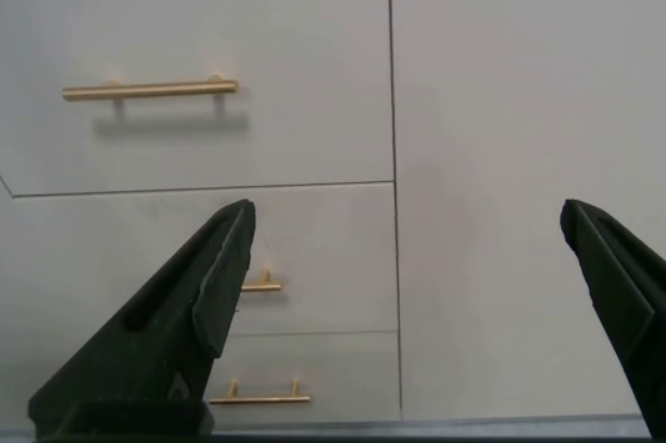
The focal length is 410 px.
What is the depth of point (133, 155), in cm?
38.7
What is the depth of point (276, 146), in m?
0.39
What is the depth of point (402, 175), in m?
0.41
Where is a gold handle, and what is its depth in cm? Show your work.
Position in the image: (214, 85)
Edge pixels: (62, 92), (237, 83)
Size in the image = sqrt((237 - 62)^2 + (92 - 83)^2) = 175 px
Actual size: about 14.3 cm
Distance = focal length * actual size / size in the image = 410 * 14.3 / 175 = 33.5 cm
